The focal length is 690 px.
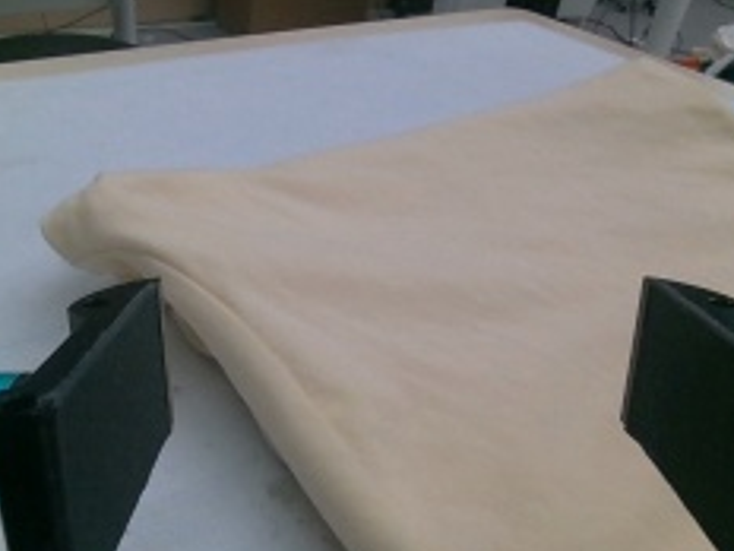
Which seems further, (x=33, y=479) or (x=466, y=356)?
(x=466, y=356)

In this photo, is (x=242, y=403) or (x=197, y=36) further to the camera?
(x=197, y=36)

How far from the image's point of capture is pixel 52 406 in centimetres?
7.0

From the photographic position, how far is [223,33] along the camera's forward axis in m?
2.619

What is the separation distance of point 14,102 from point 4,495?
323 millimetres

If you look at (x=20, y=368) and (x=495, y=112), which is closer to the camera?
(x=20, y=368)

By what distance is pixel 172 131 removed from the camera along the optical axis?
0.339 metres

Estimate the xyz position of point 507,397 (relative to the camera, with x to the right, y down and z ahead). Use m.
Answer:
(0.044, 0.039, 0.217)

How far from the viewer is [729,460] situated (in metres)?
0.084

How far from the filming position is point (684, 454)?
0.303 feet

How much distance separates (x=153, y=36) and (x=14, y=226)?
92.88 inches

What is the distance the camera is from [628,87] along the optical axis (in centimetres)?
39.7

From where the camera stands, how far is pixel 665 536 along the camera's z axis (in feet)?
0.596

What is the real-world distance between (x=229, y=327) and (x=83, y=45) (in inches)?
40.69

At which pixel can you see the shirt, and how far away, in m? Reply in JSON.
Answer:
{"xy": [555, 302], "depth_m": 0.262}

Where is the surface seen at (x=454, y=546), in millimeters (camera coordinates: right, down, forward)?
(22, 68, 169)

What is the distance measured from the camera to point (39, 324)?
0.211 metres

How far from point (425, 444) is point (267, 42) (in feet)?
1.283
